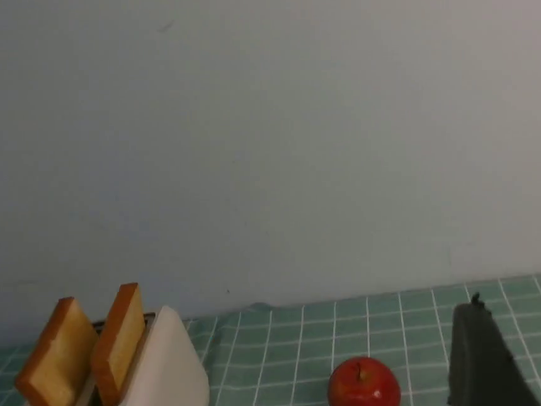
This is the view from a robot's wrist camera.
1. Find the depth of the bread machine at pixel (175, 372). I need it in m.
About 0.604 m
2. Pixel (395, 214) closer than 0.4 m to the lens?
No
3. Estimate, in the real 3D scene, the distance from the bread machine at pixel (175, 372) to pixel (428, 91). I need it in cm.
About 42.0 cm
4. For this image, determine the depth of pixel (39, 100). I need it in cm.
About 72.1 cm
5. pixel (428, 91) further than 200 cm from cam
No
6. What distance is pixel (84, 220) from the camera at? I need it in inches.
About 31.4 in
